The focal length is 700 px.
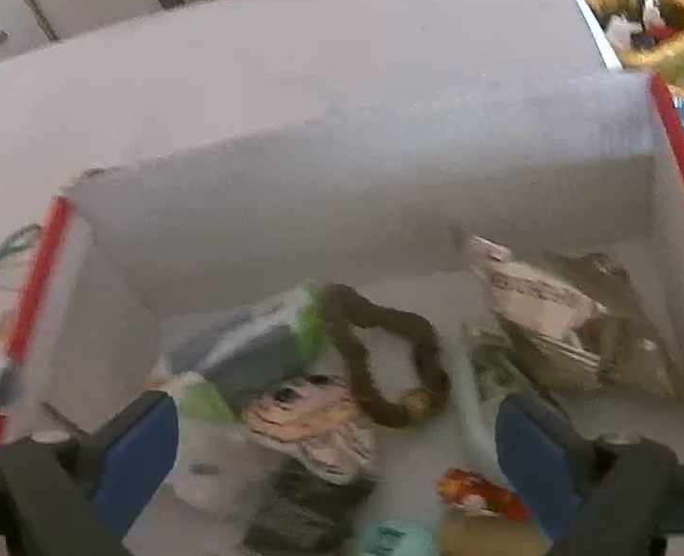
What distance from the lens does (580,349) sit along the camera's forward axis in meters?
0.27

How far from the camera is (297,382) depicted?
11.80 inches

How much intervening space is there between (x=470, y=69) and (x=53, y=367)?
31.8cm

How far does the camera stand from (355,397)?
29.5 centimetres

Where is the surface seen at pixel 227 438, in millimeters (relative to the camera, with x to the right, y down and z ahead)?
(-48, 68, 293)

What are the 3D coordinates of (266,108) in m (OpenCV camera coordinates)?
(-0.053, -0.119, 0.488)

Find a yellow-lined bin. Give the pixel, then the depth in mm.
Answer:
[659,29], 1129 mm

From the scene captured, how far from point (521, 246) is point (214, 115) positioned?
266 mm

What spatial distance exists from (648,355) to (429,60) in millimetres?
276

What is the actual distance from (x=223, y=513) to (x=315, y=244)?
0.441 ft

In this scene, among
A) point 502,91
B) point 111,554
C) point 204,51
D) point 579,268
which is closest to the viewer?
point 111,554

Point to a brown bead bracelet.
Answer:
(383, 352)

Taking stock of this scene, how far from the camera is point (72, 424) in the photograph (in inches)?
11.63

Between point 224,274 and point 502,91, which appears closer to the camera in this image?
point 502,91

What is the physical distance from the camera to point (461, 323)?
0.34 m

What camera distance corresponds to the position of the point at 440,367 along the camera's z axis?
317 millimetres

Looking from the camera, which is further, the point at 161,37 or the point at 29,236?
the point at 161,37

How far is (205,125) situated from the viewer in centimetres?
49.8

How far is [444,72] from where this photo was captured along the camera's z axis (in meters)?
0.45
